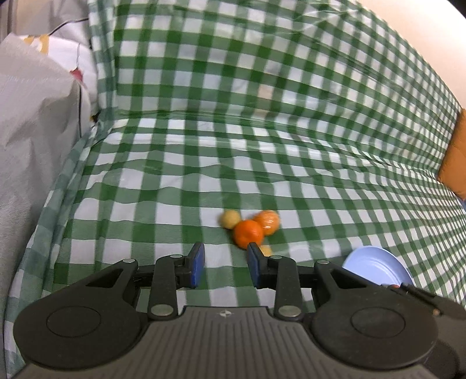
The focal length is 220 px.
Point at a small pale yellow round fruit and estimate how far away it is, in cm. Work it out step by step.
Pixel: (229, 220)
Endpoints: (222, 226), (237, 211)
Span in pixels = √((237 − 222)² + (226 − 211)²) = 21 px
True span ≈ 2.9 cm
Depth = focal length × true span / span in pixels = 220 × 2.9 / 21 = 30.4 cm
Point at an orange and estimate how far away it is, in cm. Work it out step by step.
Pixel: (246, 232)
Endpoints: (233, 238), (262, 229)
Span in pixels = √((262 − 233)² + (238 − 229)²) = 30 px
True span ≈ 3.9 cm
Depth = focal length × true span / span in pixels = 220 × 3.9 / 30 = 28.6 cm
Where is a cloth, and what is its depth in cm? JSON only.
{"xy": [303, 109], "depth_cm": 48.0}
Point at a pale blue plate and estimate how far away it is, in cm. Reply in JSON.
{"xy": [374, 263], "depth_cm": 29.2}
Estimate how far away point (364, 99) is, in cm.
47.6
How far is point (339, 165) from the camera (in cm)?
46.4
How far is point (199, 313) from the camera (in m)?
0.06
